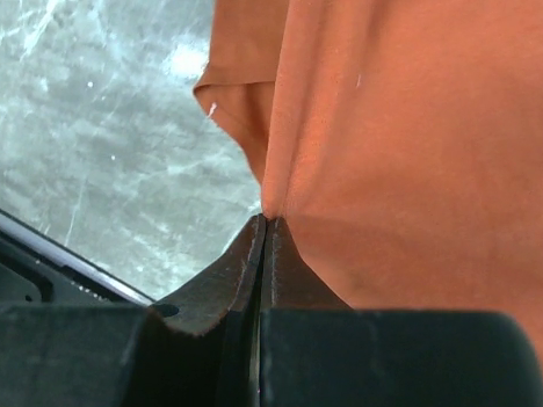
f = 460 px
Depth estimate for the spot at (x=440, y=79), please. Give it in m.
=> Approximately 0.192 m.
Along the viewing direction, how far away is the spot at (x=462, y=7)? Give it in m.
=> Approximately 0.184 m.
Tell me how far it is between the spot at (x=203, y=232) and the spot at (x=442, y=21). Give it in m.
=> Approximately 0.170 m.
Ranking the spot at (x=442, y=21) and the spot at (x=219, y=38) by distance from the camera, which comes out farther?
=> The spot at (x=219, y=38).
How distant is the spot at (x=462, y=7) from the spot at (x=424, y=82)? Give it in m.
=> Approximately 0.034 m.
